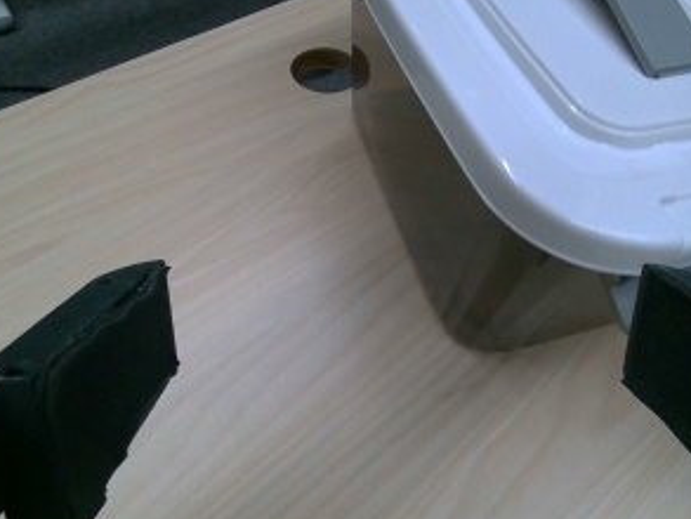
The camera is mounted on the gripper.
Work out how far the worktop located at (x=321, y=69) is from the camera's viewpoint. Report lengths in cm. Roughly is fine. 38
Distance from camera: which is greater, the surface at (x=114, y=416) or the surface at (x=208, y=135)? surface at (x=208, y=135)
What's the z-distance of the surface at (x=265, y=53) from the camera in cm? Roughly is fine. 37
hey which is further back, the surface at (x=468, y=378) or the surface at (x=241, y=222) surface at (x=241, y=222)
Camera distance of the surface at (x=628, y=414) in cm? Roughly is fine. 24
Based on this photo, what's the distance between the surface at (x=265, y=53) and the worktop located at (x=321, y=69) in cm? Roughly is fine. 4
need distance the surface at (x=258, y=425) to the surface at (x=114, y=416)
Report lengths in cm. Roughly is fine. 16
